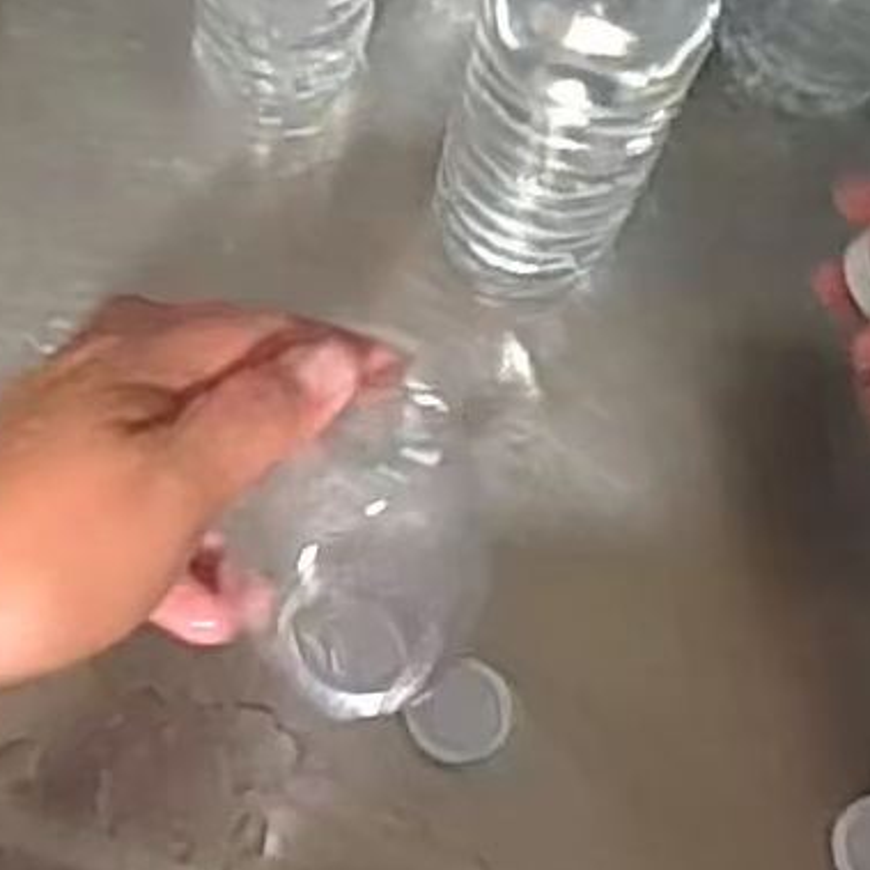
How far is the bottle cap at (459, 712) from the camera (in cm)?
49.1
